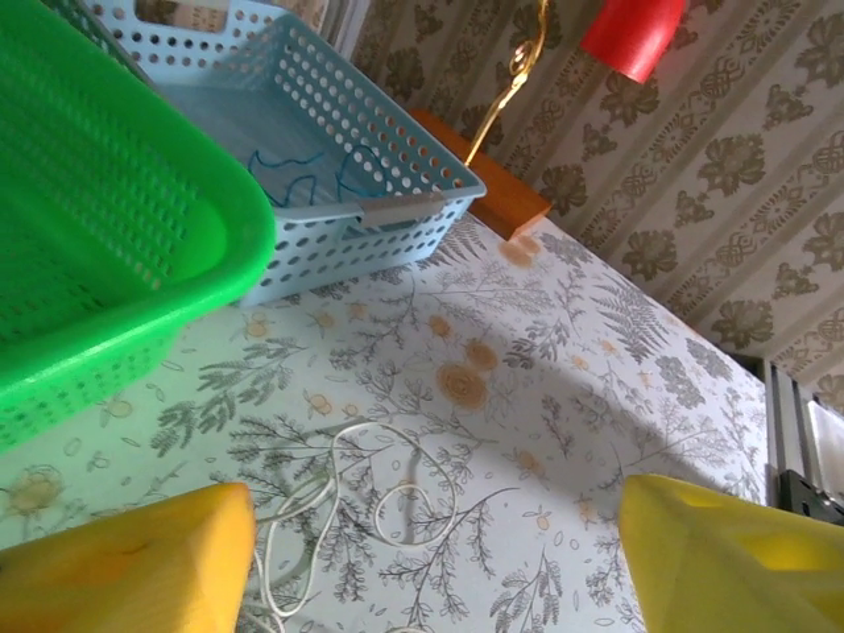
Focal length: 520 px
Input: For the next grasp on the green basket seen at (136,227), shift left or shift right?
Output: left
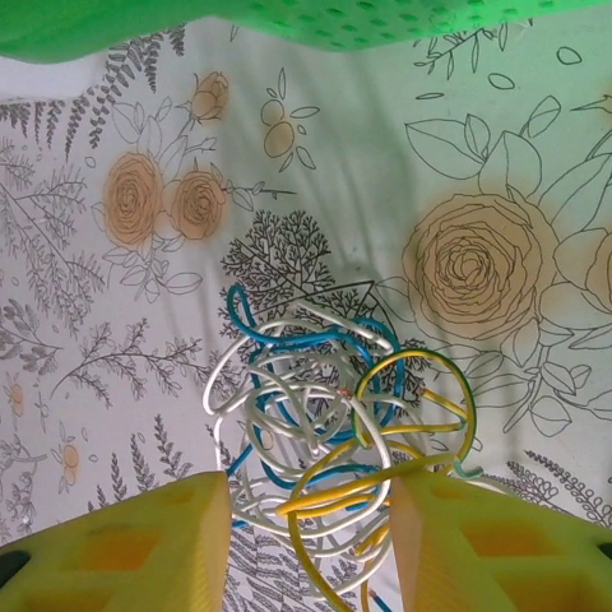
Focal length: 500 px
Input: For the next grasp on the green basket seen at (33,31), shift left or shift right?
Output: left
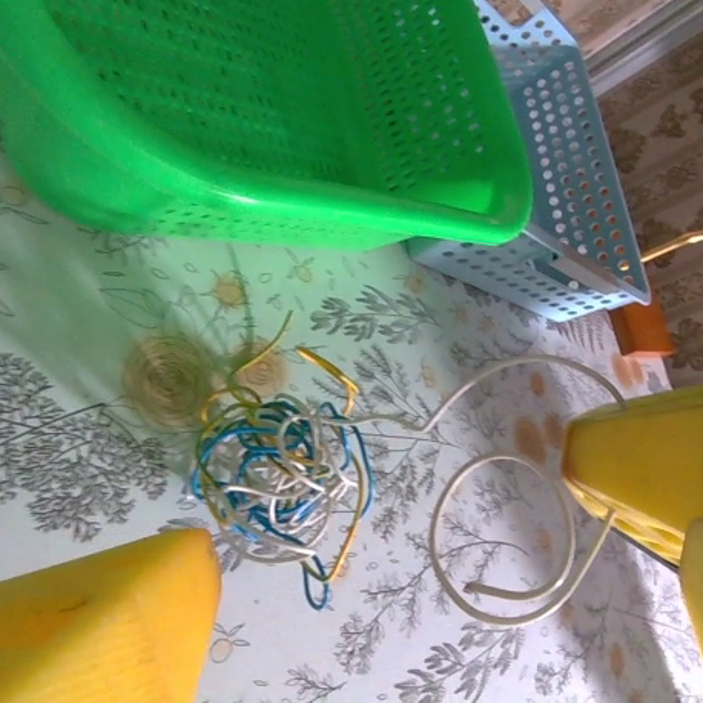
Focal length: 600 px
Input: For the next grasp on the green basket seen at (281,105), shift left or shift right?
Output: left
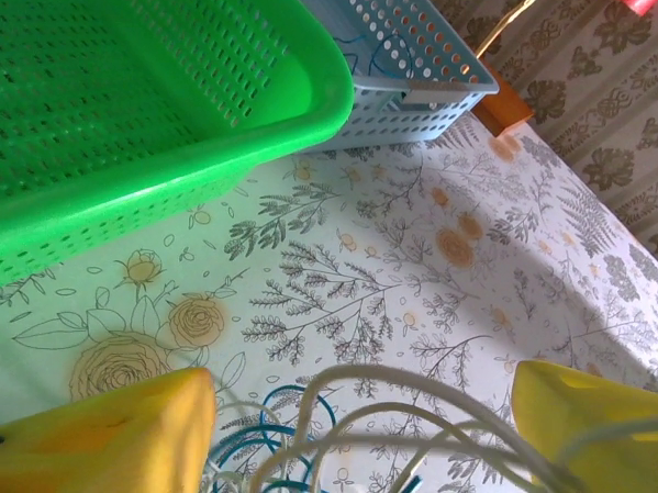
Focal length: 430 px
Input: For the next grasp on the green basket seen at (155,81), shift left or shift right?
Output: left
